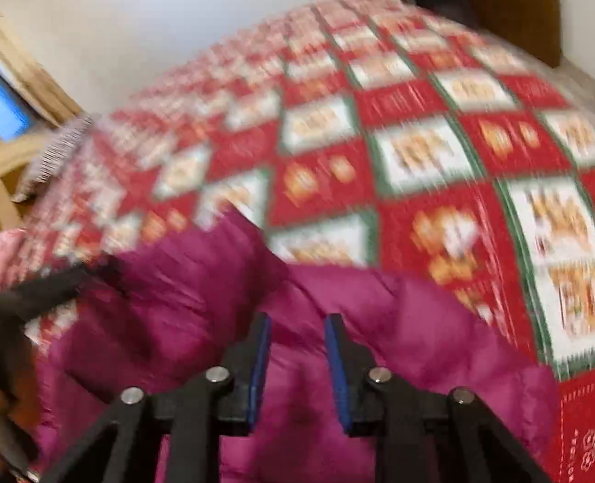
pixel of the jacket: 311,396
